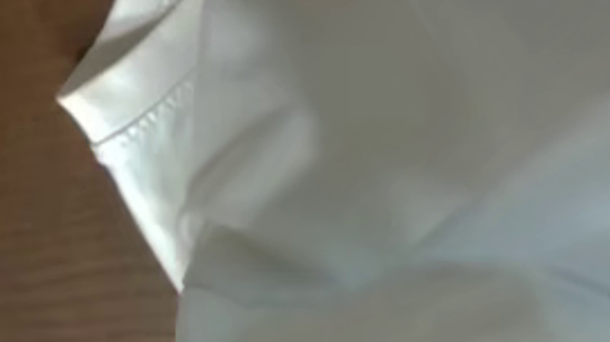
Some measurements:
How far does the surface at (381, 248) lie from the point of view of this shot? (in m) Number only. 0.187
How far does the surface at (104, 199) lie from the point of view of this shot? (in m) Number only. 0.206
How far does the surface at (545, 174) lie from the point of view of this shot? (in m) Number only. 0.181
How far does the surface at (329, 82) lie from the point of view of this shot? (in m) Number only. 0.183
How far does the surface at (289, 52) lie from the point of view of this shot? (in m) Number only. 0.182
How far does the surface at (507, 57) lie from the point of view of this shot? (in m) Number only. 0.178
